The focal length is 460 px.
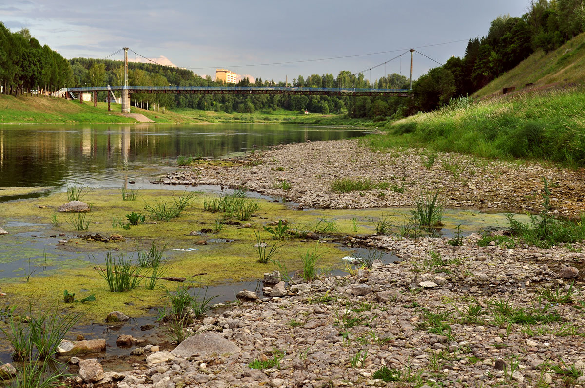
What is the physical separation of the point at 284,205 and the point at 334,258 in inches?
247

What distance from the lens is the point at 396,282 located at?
7.57 m

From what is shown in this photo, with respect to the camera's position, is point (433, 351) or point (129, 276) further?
point (129, 276)

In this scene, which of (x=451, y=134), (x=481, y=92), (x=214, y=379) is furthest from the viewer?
(x=481, y=92)

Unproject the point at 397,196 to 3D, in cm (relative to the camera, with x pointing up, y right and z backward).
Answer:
(-9, 380, -1662)

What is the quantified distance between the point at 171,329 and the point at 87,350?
1076mm

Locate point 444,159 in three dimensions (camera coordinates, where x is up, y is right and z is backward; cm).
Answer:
(180, 801, -2414)

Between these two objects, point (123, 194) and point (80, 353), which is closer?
point (80, 353)

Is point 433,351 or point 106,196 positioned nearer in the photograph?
point 433,351

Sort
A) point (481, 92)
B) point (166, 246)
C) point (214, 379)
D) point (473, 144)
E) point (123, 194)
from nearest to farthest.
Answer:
point (214, 379), point (166, 246), point (123, 194), point (473, 144), point (481, 92)

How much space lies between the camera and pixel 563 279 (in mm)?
7383

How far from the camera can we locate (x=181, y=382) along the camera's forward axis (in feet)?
15.3

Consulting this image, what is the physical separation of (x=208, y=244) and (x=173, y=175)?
13.1 metres

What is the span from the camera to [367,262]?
9086mm

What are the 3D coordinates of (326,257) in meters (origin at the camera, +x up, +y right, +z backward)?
(-1.34, 0.73, -9.66)

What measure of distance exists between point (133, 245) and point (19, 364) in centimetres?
531

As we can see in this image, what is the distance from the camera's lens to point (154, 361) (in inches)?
203

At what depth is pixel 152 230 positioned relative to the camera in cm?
1184

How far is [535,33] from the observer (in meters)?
75.9

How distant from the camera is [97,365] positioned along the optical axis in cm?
498

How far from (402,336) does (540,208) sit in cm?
1090

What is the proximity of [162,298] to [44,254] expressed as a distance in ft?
11.6

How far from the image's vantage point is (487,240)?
32.7 feet
